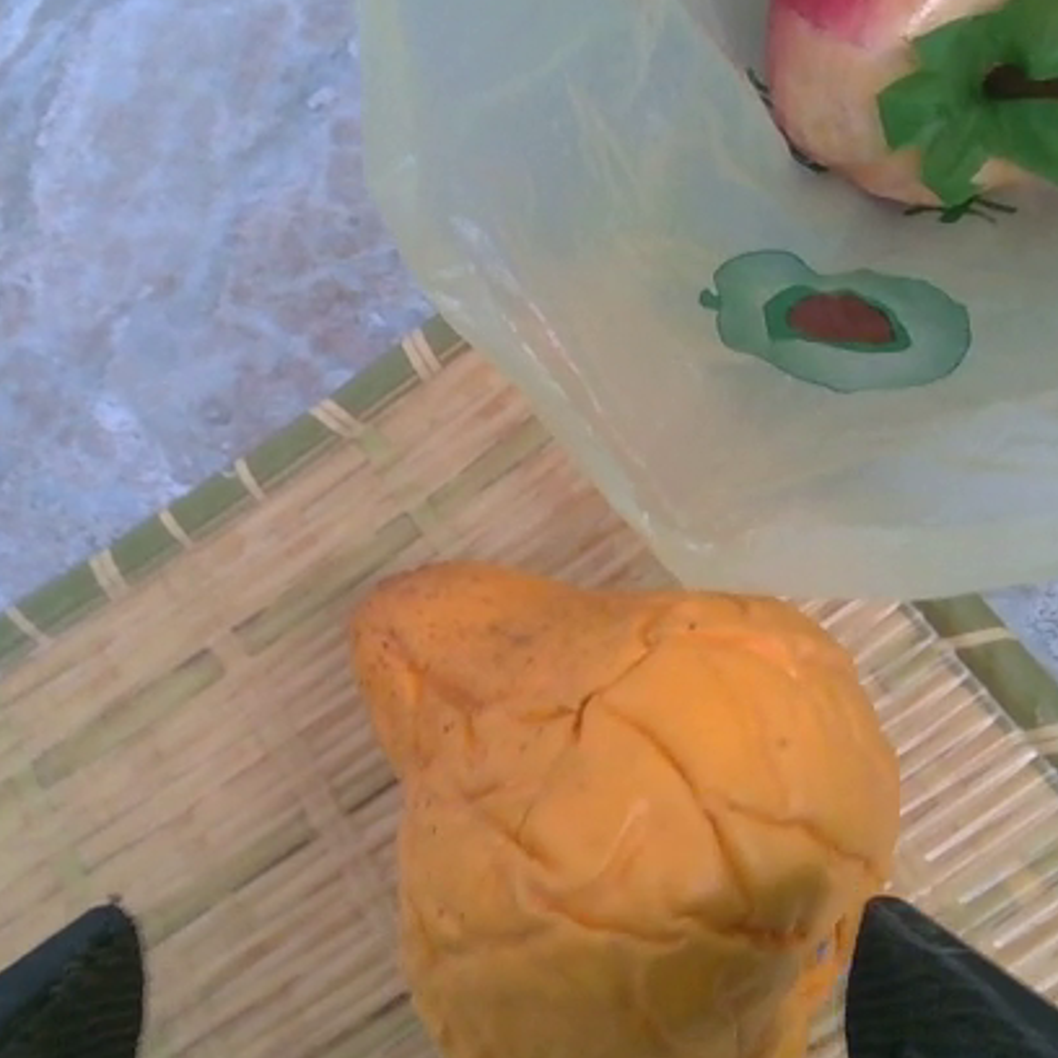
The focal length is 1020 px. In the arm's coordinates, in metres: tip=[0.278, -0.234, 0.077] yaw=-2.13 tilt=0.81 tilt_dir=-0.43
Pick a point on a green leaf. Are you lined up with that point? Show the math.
Green leaf: at (929, 84)
Where the gripper would land, going straight down: (505, 955)
Gap right in the image ~ 0.065 m
Gap up in the image ~ 0.128 m
Image right, in the arm's axes = (cos(yaw), sin(yaw)) = (cos(-2.13), sin(-2.13)) = (-0.531, -0.848)
Image up, in the arm's axes = (-sin(yaw), cos(yaw)) = (0.848, -0.531)
Move = gap right * image right + gap up * image up = 0.065 * (-0.531, -0.848) + 0.128 * (0.848, -0.531) = (0.074, -0.123) m
Goal = tip + move = (0.278, -0.234) + (0.074, -0.123) = (0.352, -0.357) m
Distance to move = sqrt(0.074**2 + (-0.123)**2) = 0.144 m
Lined up (within 0.02 m)? 0.144 >= 0.02, so no
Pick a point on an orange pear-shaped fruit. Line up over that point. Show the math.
Orange pear-shaped fruit: at (628, 836)
Where the gripper would land, going straight down: (505, 955)
Gap right in the image ~ 0.013 m
Gap up in the image ~ 0.011 m
Image right, in the arm's axes = (cos(yaw), sin(yaw)) = (cos(-2.13), sin(-2.13)) = (-0.531, -0.848)
Image up, in the arm's axes = (-sin(yaw), cos(yaw)) = (0.848, -0.531)
Move = gap right * image right + gap up * image up = 0.013 * (-0.531, -0.848) + 0.011 * (0.848, -0.531) = (0.002, -0.017) m
Goal = tip + move = (0.278, -0.234) + (0.002, -0.017) = (0.280, -0.251) m
Distance to move = sqrt(0.002**2 + (-0.017)**2) = 0.017 m
Lined up before the move (within 0.02 m)? 0.017 < 0.02, so yes
